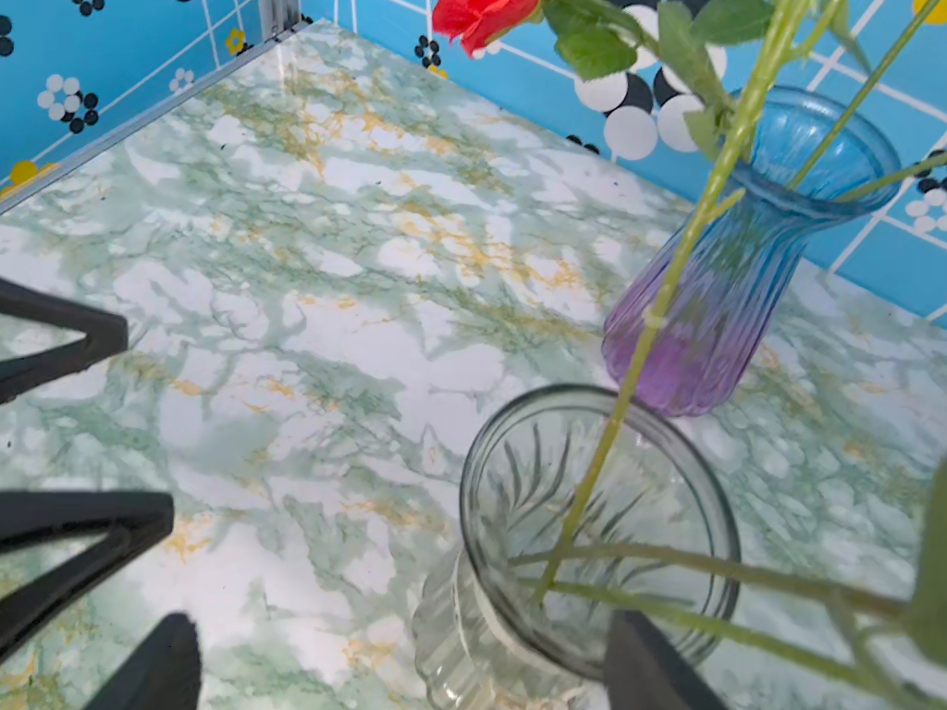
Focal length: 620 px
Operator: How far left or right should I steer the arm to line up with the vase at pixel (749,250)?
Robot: right: 214 mm
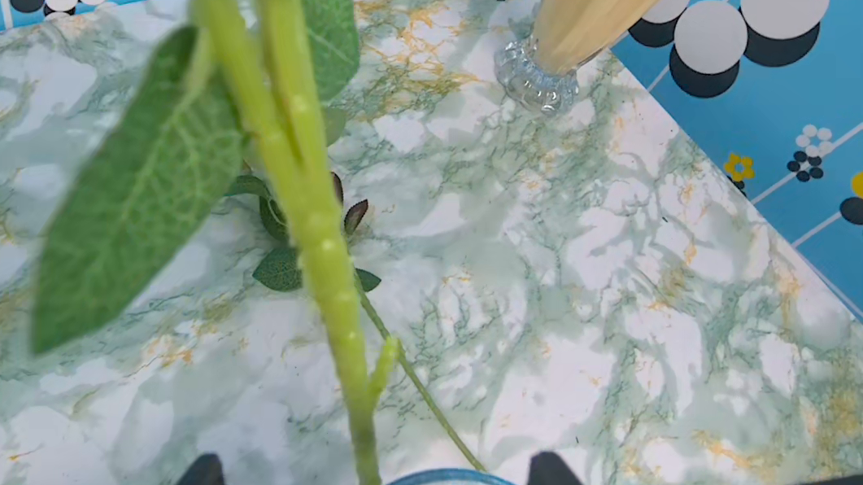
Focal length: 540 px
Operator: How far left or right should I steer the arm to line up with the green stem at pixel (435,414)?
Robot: right: 49 mm
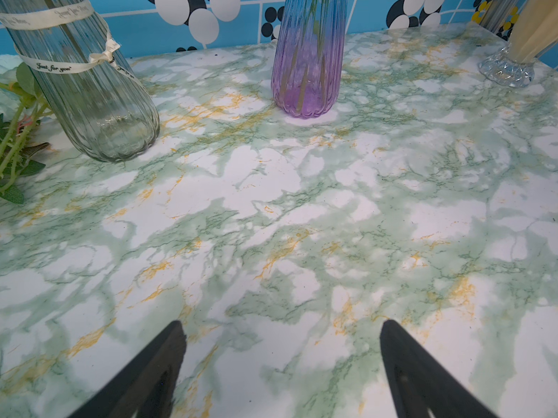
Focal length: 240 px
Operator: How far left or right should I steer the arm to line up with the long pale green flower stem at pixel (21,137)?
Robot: left: 306 mm
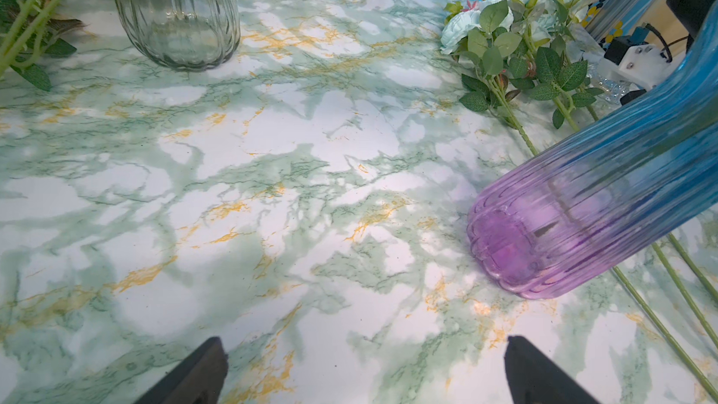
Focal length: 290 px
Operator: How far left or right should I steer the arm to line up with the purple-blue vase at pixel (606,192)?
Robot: right: 164 mm
